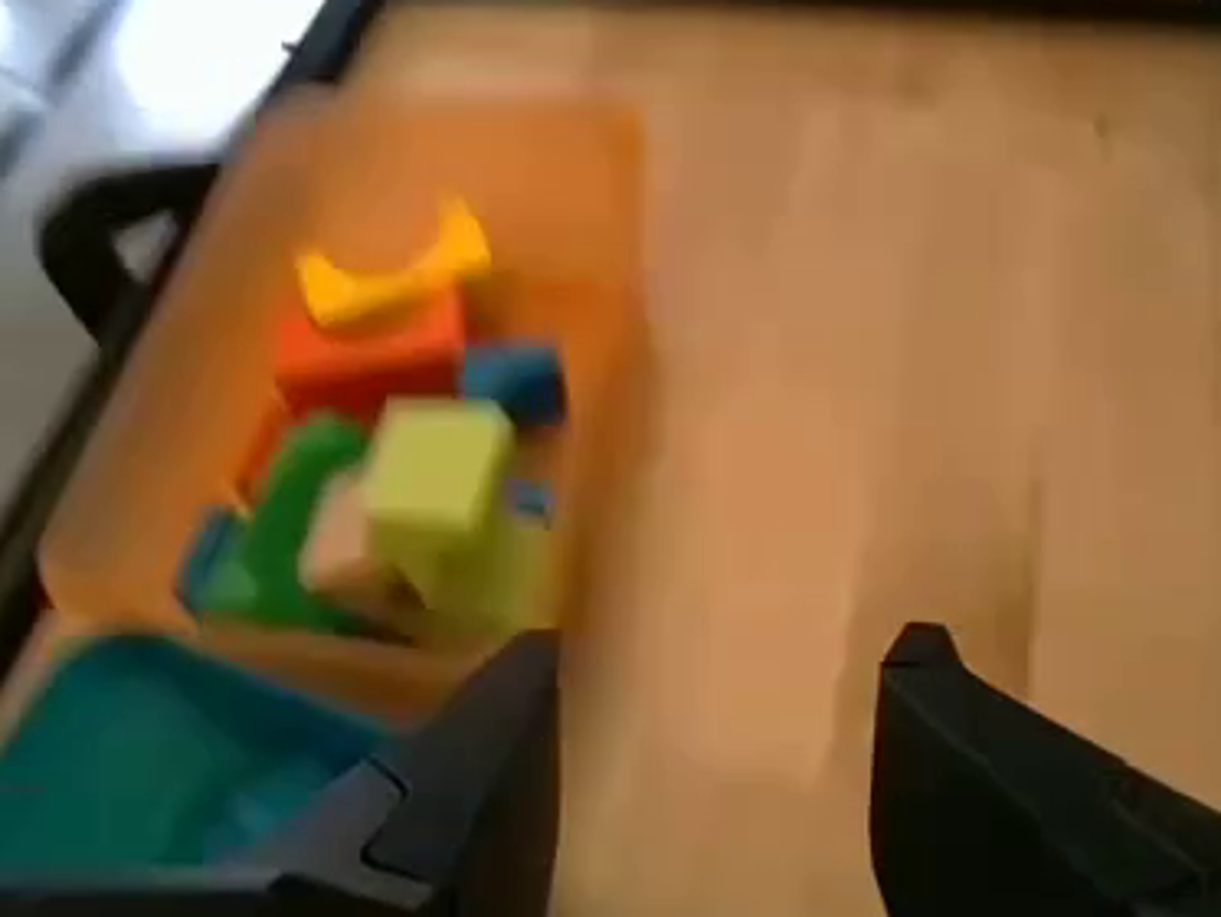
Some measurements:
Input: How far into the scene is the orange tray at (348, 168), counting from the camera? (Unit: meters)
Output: The camera is 0.359 m from the orange tray at (348, 168).
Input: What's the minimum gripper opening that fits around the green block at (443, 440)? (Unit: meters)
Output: Something like 0.030 m.
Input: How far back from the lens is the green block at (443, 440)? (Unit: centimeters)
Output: Its depth is about 23.7 cm.
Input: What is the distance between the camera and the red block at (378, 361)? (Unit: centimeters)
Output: It's roughly 32.2 cm from the lens.
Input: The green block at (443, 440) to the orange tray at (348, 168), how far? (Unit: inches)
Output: ~6.5 in
